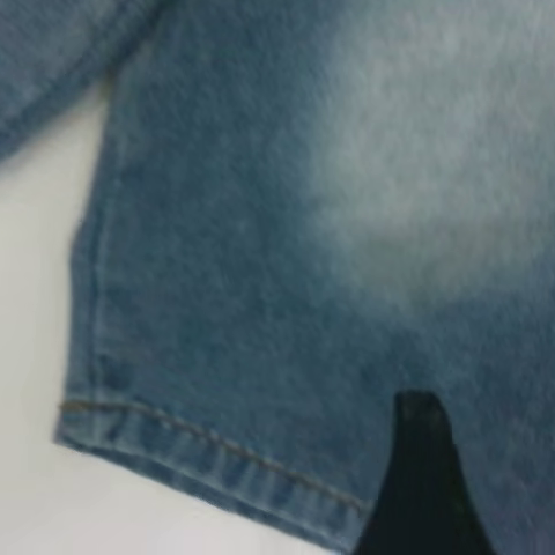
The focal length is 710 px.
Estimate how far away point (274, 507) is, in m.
0.251
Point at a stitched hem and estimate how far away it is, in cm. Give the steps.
Pixel: (163, 448)
Edge pixels: (61, 407), (360, 527)
Apparent span = √((360 − 61)² + (527 − 407)²) = 322 px
Real span ≈ 11.4 cm
Distance from the camera = focal length × real span ÷ apparent span = 710 × 11.4 ÷ 322 = 25.1 cm
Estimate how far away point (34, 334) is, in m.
0.257
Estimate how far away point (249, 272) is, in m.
0.240
